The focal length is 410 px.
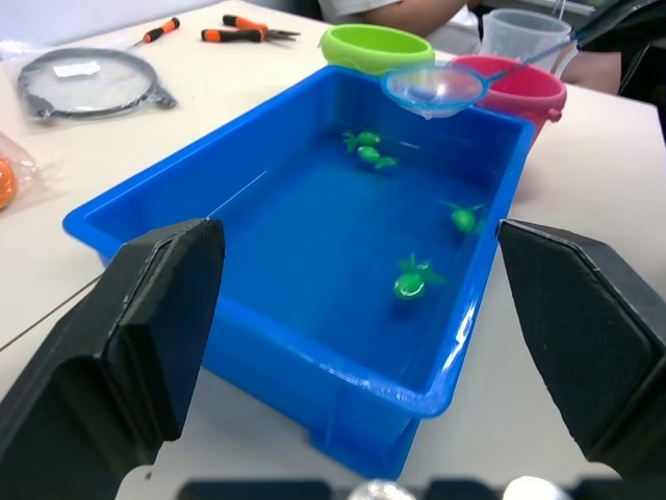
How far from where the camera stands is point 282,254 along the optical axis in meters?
0.275

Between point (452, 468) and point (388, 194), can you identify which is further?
point (388, 194)

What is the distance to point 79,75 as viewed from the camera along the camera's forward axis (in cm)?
46.7

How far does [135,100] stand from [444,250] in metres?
0.365

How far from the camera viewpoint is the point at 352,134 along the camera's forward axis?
0.379m

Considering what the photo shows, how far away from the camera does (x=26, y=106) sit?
41.4 centimetres

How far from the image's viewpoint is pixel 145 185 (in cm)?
21.7

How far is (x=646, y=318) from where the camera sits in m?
0.057

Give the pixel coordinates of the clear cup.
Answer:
[531, 36]

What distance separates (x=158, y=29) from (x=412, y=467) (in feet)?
2.142

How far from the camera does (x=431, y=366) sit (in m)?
0.154

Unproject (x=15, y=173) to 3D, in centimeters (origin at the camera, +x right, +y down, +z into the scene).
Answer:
(-25.1, -6.1, 31.7)

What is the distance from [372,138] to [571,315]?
1.059 feet

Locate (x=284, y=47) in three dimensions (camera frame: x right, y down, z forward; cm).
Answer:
(-7.1, -31.3, 62.0)

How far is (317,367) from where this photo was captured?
14.8 centimetres

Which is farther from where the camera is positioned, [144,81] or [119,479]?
[144,81]

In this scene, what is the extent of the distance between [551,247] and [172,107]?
45.5 cm

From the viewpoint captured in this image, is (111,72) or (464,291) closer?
(464,291)
